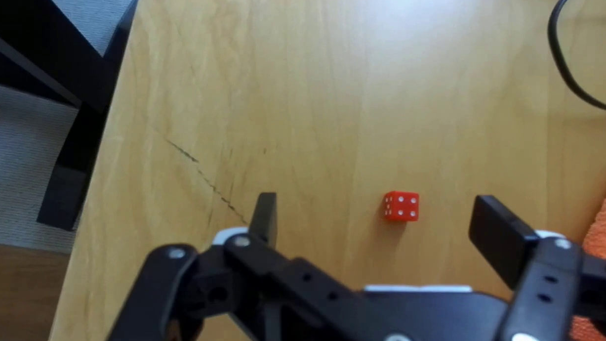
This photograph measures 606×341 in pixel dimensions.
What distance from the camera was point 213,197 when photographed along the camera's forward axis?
0.20 m

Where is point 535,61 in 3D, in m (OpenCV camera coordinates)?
(0.156, -0.073, 0.242)

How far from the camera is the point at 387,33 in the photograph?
23.5 centimetres

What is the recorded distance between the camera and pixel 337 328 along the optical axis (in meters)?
0.07

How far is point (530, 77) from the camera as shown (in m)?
0.24

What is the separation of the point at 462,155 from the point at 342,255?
0.10 metres

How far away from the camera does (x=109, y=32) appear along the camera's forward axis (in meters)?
0.98

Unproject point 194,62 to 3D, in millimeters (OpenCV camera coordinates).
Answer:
(-65, -65, 217)

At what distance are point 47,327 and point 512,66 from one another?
108.6cm

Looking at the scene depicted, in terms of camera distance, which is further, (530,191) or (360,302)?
(530,191)

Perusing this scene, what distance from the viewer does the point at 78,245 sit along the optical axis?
0.632 feet

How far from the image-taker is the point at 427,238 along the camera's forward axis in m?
0.21

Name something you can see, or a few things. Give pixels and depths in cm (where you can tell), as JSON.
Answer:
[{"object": "black cable", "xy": [557, 50]}, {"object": "die", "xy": [401, 205], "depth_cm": 20.1}]

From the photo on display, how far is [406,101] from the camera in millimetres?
227

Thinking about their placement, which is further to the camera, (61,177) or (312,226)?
(61,177)

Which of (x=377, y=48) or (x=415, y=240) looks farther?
(x=377, y=48)

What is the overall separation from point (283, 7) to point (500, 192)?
178mm

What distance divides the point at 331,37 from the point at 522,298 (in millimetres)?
188
